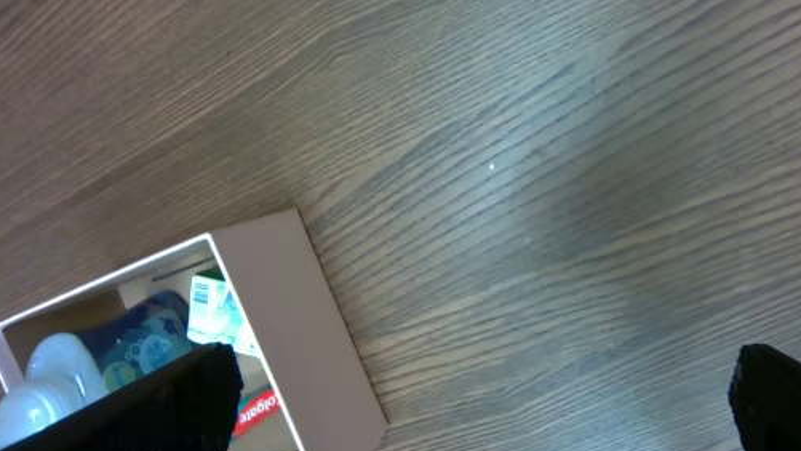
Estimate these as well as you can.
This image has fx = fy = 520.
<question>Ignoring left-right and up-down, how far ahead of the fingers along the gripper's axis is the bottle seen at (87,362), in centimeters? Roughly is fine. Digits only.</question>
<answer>18</answer>
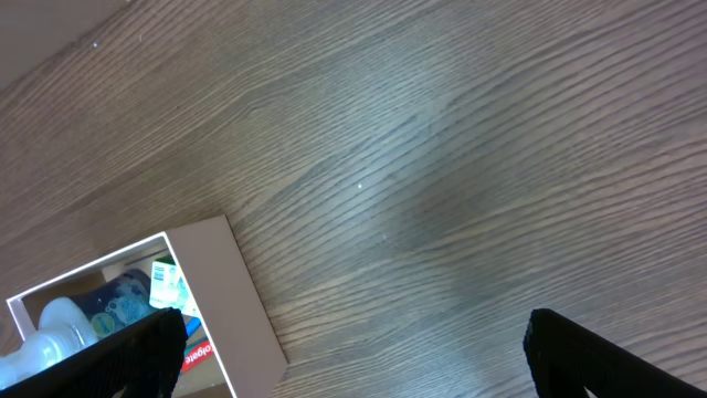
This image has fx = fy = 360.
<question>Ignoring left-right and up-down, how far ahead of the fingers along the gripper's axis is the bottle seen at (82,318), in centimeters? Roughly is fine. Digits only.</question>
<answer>18</answer>
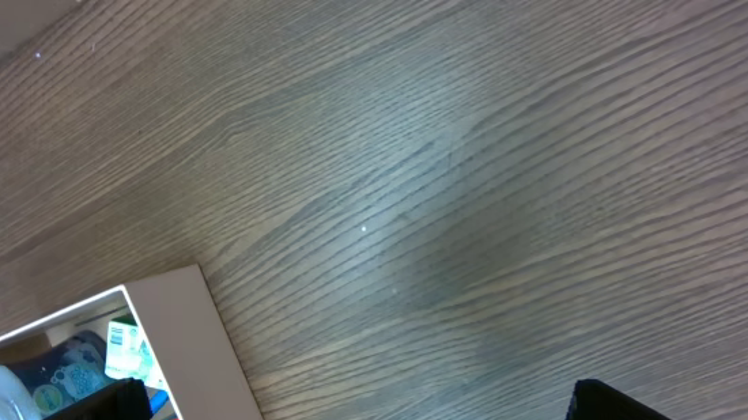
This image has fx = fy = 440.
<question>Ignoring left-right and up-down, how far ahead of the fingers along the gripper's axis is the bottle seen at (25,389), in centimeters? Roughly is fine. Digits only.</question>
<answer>18</answer>
